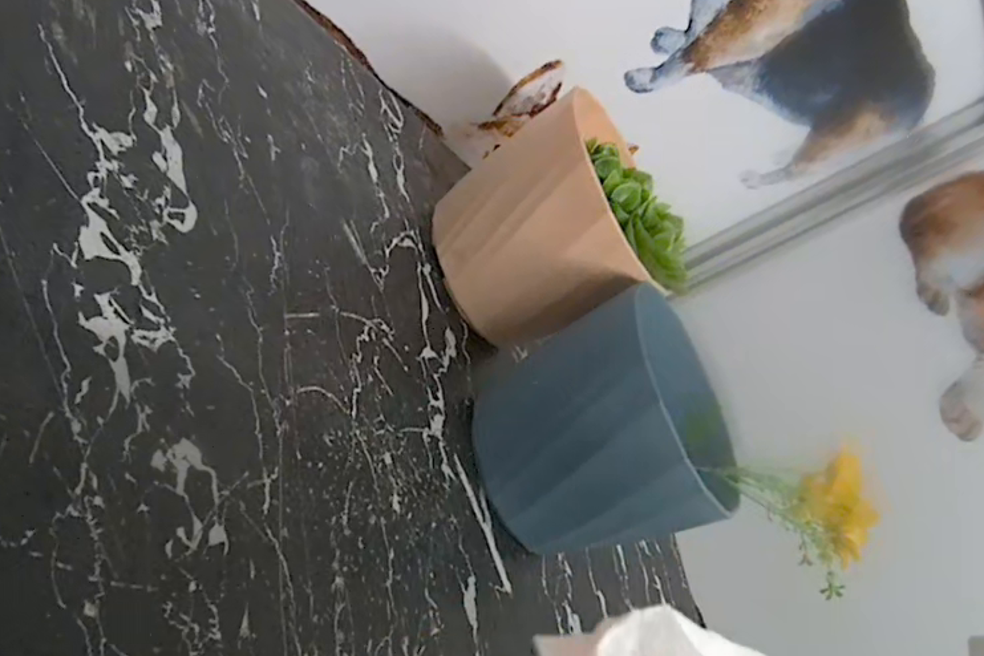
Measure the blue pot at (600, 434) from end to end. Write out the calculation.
True size ≈ 11.8 cm
Edges: (563, 329), (633, 541)
Size in the image = √((633 − 563)² + (541 − 329)²) = 223 px
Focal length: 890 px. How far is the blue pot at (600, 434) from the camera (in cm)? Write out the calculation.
Distance from the camera = focal length × true size / size in the image = 890 × 11.8 / 223 = 47.1 cm
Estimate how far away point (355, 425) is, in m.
0.434
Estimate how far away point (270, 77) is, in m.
0.490
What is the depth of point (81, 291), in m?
0.318
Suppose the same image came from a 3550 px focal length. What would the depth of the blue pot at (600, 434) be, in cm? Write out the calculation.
Distance from the camera = focal length × true size / size in the image = 3550 × 11.8 / 223 = 187.8 cm
